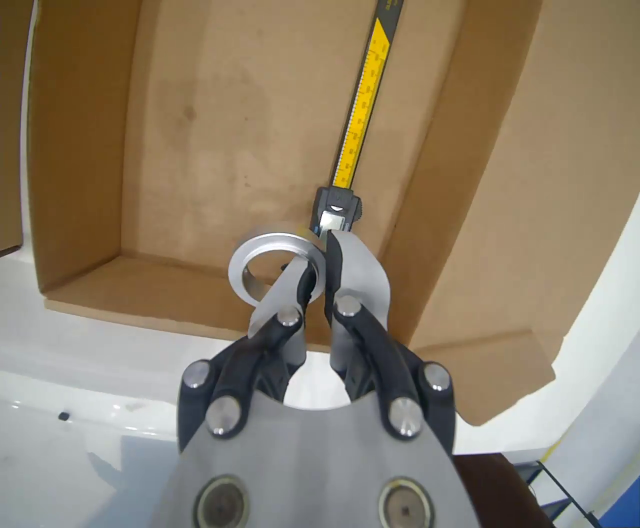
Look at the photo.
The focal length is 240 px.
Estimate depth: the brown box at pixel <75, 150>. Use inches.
5 inches.
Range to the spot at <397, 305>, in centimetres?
17 centimetres.
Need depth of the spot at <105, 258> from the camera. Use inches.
6 inches.
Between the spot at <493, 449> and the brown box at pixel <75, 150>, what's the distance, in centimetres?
56 centimetres.
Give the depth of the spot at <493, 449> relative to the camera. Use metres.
0.33 metres.
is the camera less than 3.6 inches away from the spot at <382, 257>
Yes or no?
No.
